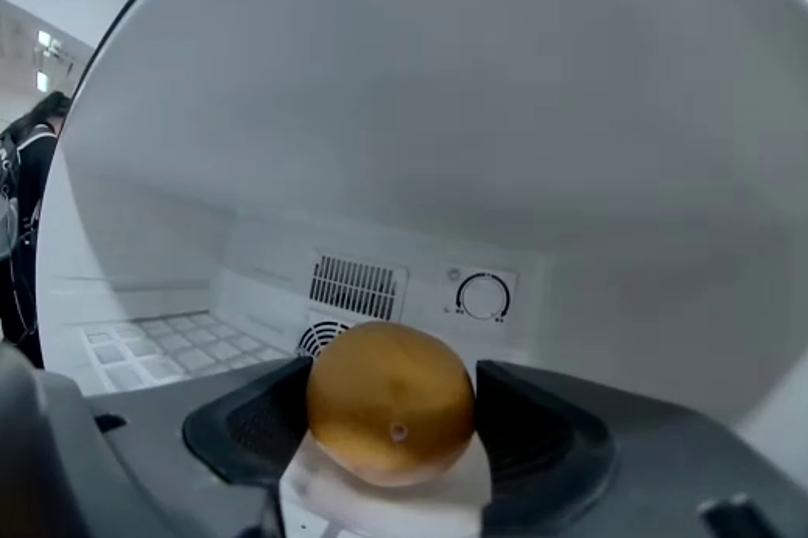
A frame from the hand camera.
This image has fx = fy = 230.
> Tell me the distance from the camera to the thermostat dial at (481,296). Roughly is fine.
0.19 m.
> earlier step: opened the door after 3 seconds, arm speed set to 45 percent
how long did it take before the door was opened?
3 seconds
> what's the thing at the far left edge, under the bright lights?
a person in dark clothes
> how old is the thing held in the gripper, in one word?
unknown
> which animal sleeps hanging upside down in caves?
a bat
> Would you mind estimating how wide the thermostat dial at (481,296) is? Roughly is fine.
0.05 m.
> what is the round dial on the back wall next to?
a slotted vent
